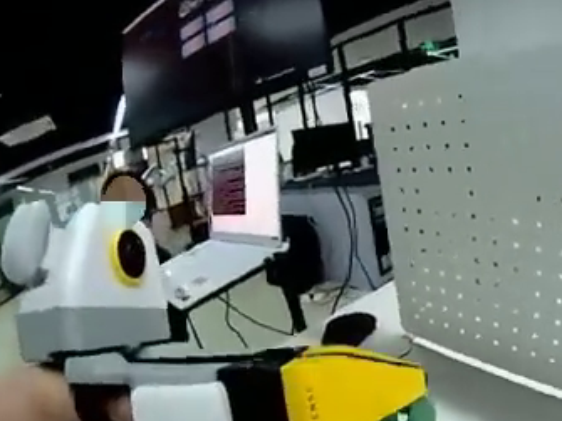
(1) Estimate the camera's range to the surface at (x=514, y=344).
Solution: The surface at (x=514, y=344) sits about 0.313 metres away.
(2) how far is it the surface at (x=492, y=232) to the surface at (x=541, y=235)
Solution: I get 0.057 metres.
(3) Which is nearer to us in this shot, the surface at (x=541, y=235) or the surface at (x=425, y=187)?
Solution: The surface at (x=541, y=235), by the look of it.
(4) Compare the surface at (x=359, y=322) with the surface at (x=490, y=32): which one is closer to the camera?
Solution: I'd say the surface at (x=359, y=322).
